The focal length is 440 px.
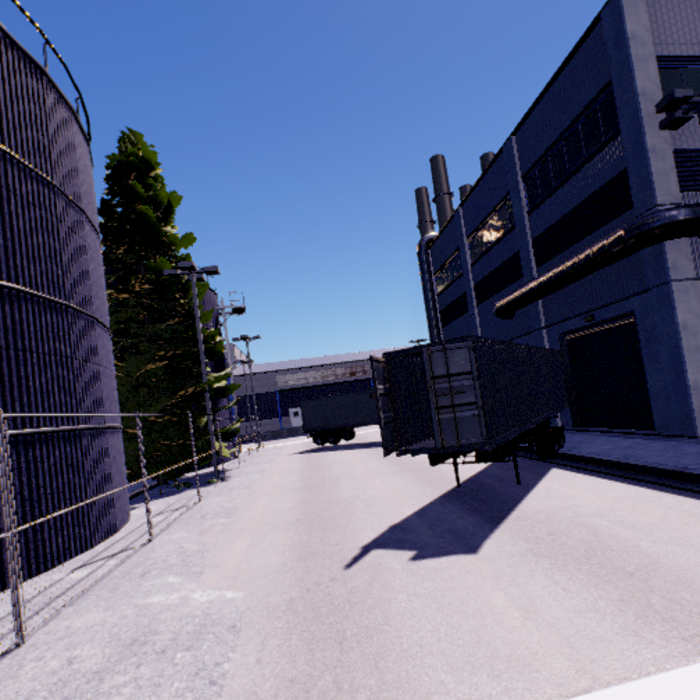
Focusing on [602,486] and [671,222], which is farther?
[671,222]

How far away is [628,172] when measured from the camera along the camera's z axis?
49.9 ft

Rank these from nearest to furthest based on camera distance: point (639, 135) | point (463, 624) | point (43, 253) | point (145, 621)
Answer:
point (463, 624), point (145, 621), point (43, 253), point (639, 135)

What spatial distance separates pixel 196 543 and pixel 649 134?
18164 millimetres

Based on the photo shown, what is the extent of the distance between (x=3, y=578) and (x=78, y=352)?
5.40m

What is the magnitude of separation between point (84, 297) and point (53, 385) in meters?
3.03

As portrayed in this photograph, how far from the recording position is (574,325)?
19323mm

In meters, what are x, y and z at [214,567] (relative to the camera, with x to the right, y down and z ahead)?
(-2.54, 4.15, 8.36)

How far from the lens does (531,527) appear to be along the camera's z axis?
25.3 ft

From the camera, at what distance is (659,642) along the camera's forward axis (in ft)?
12.6

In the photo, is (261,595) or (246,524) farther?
(246,524)

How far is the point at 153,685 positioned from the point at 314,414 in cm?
2749

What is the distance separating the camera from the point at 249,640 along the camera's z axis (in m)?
5.27

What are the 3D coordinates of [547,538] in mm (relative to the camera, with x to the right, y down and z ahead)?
(3340, 3179, 7028)

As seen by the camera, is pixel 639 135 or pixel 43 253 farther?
pixel 639 135

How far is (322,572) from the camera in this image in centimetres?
714

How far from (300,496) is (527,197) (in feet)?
60.0

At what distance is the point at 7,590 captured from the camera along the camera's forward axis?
8.57 metres

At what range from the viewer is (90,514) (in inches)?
439

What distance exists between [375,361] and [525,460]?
8.19 m

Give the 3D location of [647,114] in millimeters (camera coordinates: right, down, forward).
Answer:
(9878, -7706, 14550)

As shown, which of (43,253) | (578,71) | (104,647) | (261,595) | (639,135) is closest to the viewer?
(104,647)

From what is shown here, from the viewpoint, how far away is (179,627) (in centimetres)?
577
